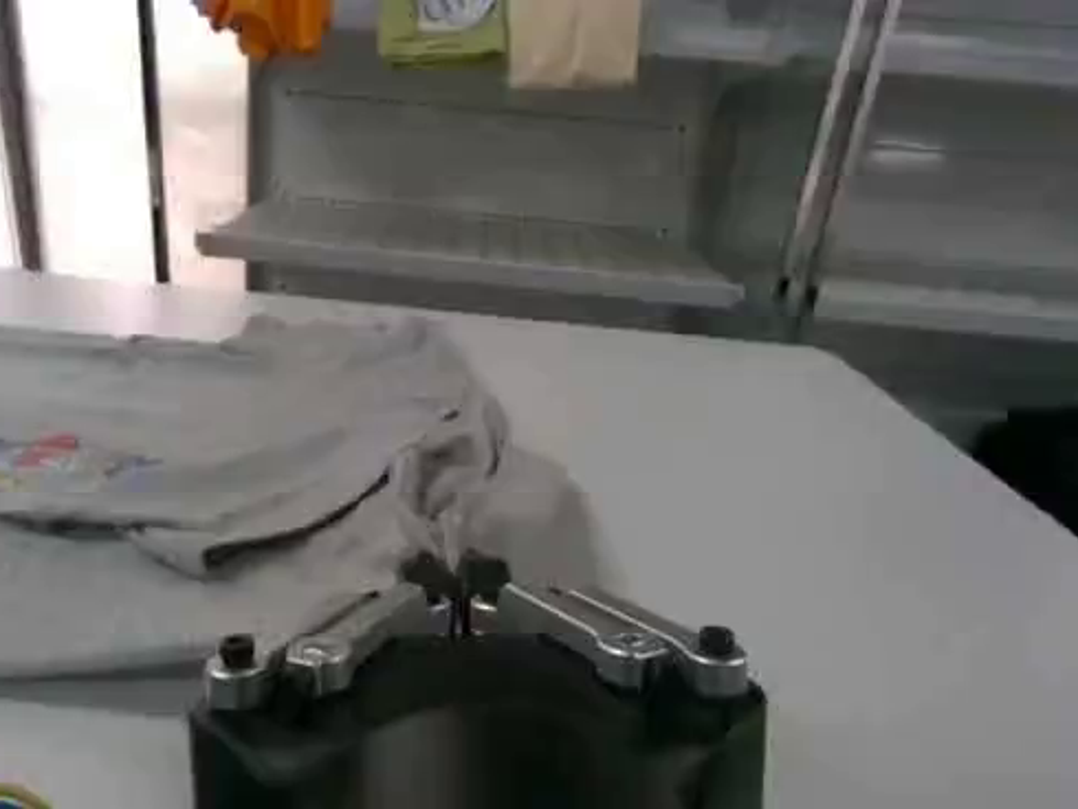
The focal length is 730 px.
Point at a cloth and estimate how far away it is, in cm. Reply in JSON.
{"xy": [575, 38], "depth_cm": 104.7}
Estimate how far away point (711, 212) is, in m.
1.425
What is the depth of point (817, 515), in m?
0.390
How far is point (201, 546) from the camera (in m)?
0.303
